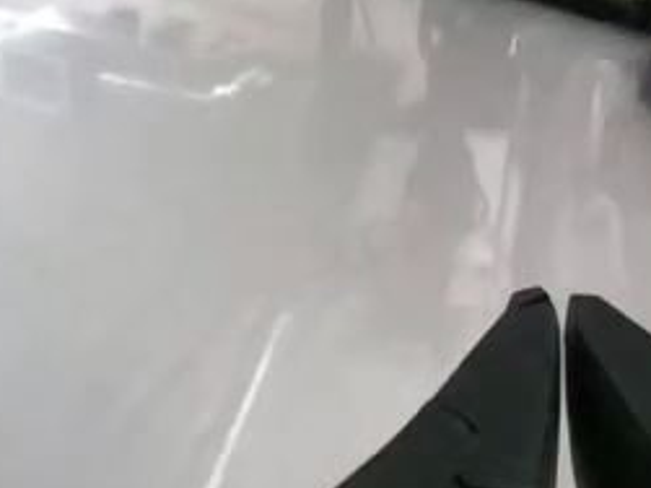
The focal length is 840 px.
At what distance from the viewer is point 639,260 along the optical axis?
1.522 ft

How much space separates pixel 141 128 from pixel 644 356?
1.396 ft

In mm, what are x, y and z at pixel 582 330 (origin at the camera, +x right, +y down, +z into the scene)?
(28, 10, 90)

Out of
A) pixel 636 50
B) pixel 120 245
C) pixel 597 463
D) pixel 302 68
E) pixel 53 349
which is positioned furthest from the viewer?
pixel 636 50

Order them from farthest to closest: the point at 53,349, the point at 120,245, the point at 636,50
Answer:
the point at 636,50
the point at 120,245
the point at 53,349

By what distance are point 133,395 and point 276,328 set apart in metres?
0.07

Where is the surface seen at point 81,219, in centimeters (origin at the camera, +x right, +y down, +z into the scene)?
(-11.0, -1.3, 41.9)

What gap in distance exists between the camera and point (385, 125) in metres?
0.52

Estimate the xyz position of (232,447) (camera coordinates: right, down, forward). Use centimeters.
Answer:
(-3.3, 7.6, 33.5)

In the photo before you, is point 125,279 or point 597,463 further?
point 125,279

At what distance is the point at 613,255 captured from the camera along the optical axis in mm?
463

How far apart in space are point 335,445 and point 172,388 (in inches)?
2.69

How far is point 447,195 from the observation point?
0.48m

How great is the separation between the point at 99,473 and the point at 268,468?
58 millimetres

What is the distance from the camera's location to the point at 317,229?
17.25 inches

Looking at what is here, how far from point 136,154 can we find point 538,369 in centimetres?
40.5

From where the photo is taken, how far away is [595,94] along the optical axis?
599mm

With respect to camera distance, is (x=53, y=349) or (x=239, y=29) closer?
(x=53, y=349)

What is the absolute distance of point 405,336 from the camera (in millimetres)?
389

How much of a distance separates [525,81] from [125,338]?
356 millimetres

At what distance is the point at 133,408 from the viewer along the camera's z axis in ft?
1.13

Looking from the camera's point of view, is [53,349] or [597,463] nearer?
[597,463]

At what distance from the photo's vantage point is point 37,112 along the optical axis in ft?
1.56
